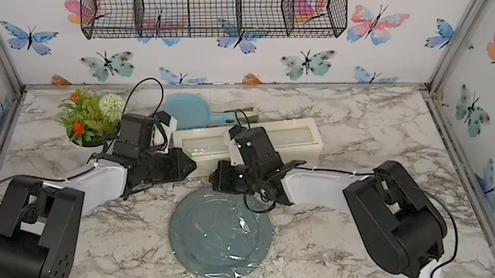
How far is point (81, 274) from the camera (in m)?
0.899
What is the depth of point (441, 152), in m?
1.098
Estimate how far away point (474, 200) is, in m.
1.036
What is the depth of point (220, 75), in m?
1.243
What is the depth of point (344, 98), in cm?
121.5
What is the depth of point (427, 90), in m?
1.253
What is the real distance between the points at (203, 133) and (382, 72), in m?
0.573
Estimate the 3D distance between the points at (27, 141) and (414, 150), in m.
0.976
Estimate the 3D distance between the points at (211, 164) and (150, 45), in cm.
38.4
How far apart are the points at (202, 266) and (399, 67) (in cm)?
78.8
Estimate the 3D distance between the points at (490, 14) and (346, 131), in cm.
42.7
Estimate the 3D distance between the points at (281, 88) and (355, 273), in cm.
53.9
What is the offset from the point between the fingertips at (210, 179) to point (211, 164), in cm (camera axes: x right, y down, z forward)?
0.2, -3.7, -3.8
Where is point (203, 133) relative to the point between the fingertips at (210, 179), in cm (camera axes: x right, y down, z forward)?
-1.5, -10.5, 1.0
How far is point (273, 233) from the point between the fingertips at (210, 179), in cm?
18.7
